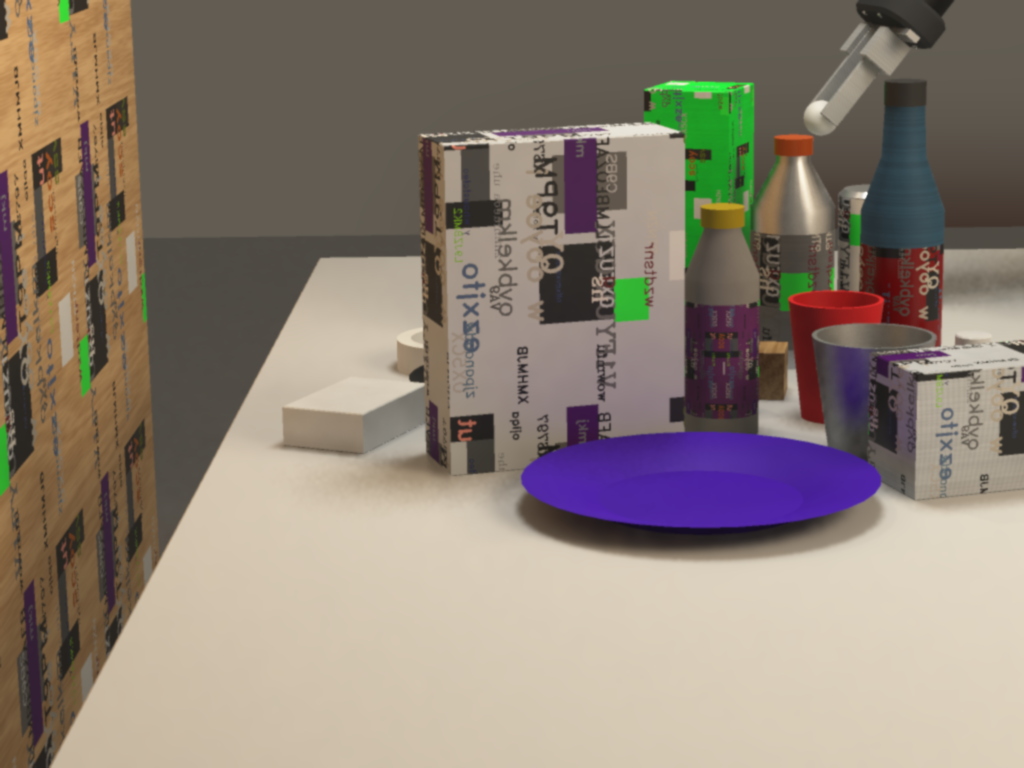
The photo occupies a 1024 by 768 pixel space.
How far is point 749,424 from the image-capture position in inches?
62.91

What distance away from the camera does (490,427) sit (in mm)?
1513

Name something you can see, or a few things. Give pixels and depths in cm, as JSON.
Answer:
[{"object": "plate", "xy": [701, 481], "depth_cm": 147.7}]

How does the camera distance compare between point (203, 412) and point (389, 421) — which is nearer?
point (389, 421)

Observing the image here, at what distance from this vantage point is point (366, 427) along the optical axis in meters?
1.571

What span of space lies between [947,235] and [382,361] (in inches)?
172.86

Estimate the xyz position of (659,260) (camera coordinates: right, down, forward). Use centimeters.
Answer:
(9.7, -8.1, 152.3)

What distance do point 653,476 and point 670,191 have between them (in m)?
0.187

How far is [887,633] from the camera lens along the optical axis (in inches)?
47.31

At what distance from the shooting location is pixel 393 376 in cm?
180.0

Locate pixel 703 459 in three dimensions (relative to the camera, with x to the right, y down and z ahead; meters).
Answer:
(0.124, 0.049, 1.513)

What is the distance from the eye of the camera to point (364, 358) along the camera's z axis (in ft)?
6.119

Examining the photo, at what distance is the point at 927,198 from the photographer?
1656 mm

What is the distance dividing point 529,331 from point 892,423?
0.785 feet

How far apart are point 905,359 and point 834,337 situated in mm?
108

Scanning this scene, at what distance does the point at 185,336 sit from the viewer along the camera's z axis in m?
4.948

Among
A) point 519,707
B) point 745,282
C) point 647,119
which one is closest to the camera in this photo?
point 519,707

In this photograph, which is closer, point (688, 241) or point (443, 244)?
point (443, 244)
